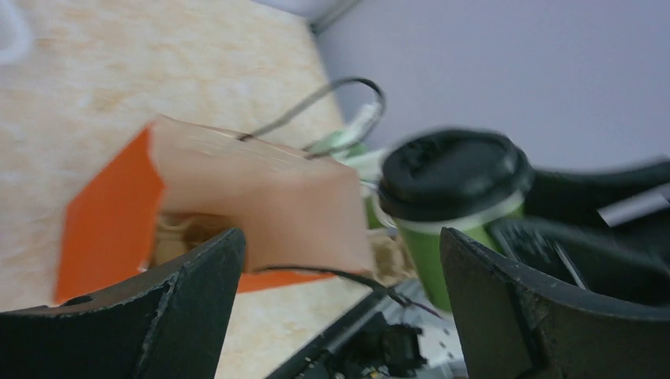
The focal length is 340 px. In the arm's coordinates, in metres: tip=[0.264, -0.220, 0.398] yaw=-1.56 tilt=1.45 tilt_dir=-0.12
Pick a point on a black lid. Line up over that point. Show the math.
Black lid: at (457, 170)
Spot straight below the gripper: (90, 324)
Error right in the image ~ 0.059 m
Error up in the image ~ 0.046 m
Image right, in the arm's axes = (cos(yaw), sin(yaw)) = (cos(-1.56), sin(-1.56)) = (0.011, -1.000)
Image up, in the arm's axes = (-sin(yaw), cos(yaw)) = (1.000, 0.011)
Move = error right * image right + error up * image up = 0.059 * (0.011, -1.000) + 0.046 * (1.000, 0.011) = (0.047, -0.058) m
Target = tip + move = (0.264, -0.220) + (0.047, -0.058) = (0.311, -0.278) m
Length of the move = sqrt(0.047**2 + (-0.058)**2) = 0.075 m
Lined up already (within 0.02 m)? 0.075 >= 0.02, so no
